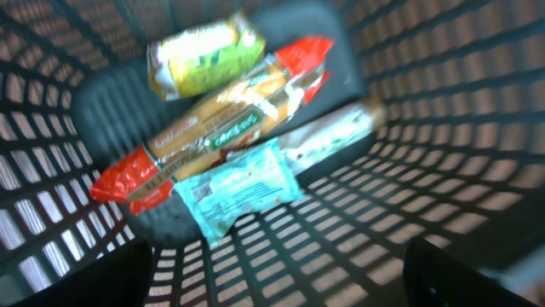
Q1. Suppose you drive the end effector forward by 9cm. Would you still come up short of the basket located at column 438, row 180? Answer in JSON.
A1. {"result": true}

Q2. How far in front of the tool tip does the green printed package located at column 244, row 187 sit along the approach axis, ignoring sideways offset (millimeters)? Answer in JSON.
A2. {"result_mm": 198}

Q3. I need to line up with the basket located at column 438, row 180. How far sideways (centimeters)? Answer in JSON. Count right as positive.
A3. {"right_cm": 16.4}

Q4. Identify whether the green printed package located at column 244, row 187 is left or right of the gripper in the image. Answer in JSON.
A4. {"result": "left"}

